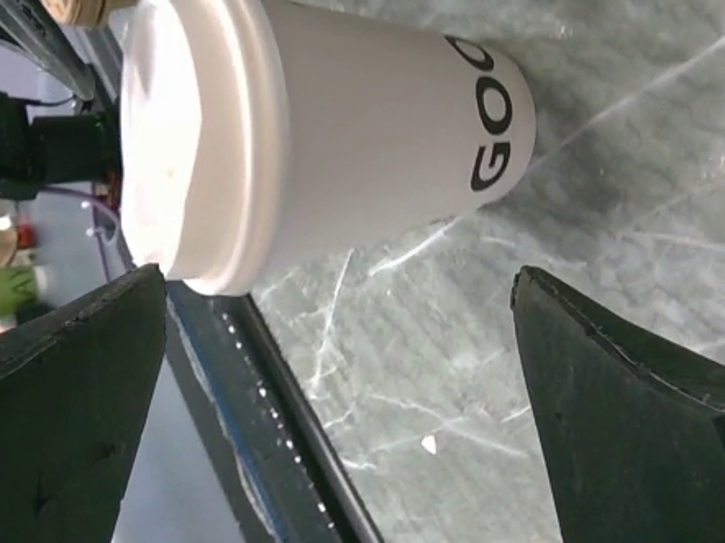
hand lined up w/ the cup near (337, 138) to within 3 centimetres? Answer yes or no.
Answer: Yes
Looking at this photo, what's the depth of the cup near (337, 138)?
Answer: 16.1 centimetres
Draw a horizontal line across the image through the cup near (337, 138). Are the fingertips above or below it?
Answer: Below
